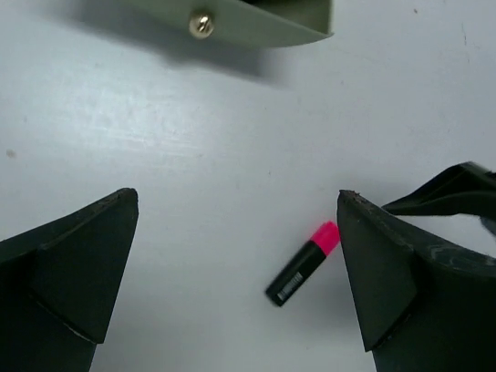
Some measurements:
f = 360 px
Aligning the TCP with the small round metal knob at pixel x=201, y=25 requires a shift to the left.
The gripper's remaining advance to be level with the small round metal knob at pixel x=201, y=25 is 0.19 meters.
